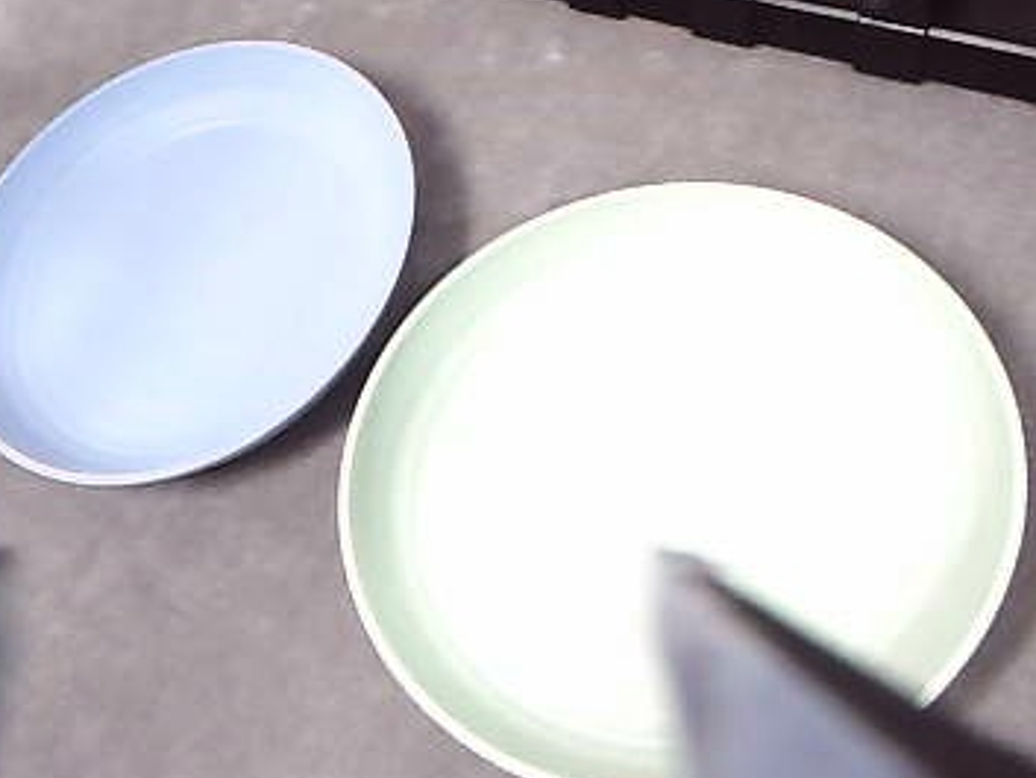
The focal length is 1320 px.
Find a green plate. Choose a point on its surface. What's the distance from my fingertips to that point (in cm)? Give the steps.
Where the fingertips would meet: pixel (357, 580), depth ~ 13.4 cm
Green plate: pixel (685, 477), depth ~ 41.4 cm
Forward = object depth - fingertip depth = 41.4 - 13.4 = 28.0 cm
Right of the fingertips ~ 10.2 cm
Down from the fingertips ~ 2.2 cm
Straight-line distance = sqrt(forward**2 + right**2 + down**2) = sqrt(28.0**2 + 10.2**2 + 2.2**2) = 29.9 cm
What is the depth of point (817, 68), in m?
0.473
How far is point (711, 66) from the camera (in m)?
0.490
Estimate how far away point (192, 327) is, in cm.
51.3
